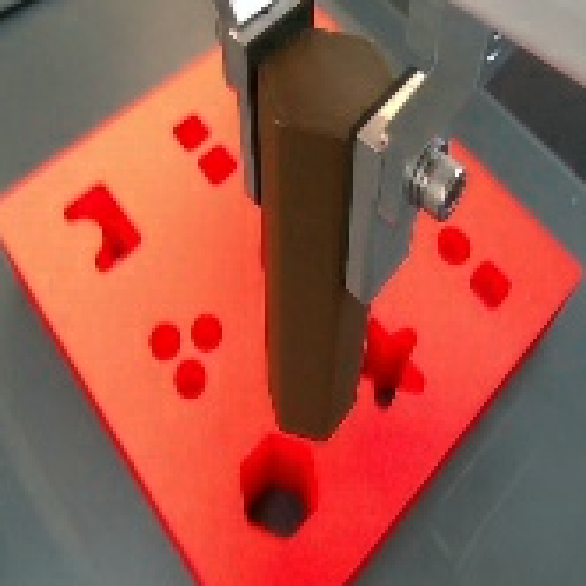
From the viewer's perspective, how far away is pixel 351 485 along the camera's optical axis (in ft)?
0.783

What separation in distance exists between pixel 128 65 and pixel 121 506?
0.250 metres

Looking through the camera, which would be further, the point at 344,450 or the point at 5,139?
the point at 5,139

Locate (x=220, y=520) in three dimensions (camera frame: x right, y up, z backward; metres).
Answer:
(-0.030, -0.072, -0.228)

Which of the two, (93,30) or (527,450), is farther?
(93,30)

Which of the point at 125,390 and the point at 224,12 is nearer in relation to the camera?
the point at 224,12

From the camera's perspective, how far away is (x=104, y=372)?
25.4cm

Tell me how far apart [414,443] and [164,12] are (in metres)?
0.329

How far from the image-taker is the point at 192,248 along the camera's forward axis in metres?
0.286

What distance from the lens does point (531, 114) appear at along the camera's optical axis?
0.403m

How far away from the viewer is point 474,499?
0.949 ft

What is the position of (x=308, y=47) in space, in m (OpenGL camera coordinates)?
(0.004, 0.043, -0.132)

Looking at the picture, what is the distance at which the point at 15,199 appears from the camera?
0.293 meters

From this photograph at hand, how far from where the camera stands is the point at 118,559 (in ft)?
0.871

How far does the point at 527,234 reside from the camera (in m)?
0.305

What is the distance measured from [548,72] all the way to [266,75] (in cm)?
32.4

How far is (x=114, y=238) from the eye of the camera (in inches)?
12.01

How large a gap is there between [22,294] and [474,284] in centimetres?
26.0

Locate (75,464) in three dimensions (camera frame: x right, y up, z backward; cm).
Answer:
(-11.4, -6.7, -28.4)

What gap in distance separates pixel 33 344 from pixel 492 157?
0.317m

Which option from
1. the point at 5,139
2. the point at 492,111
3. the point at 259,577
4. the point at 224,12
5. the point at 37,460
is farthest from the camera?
the point at 492,111

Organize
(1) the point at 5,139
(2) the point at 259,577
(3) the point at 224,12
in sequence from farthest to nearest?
(1) the point at 5,139, (2) the point at 259,577, (3) the point at 224,12

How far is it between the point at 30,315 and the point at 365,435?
0.203m
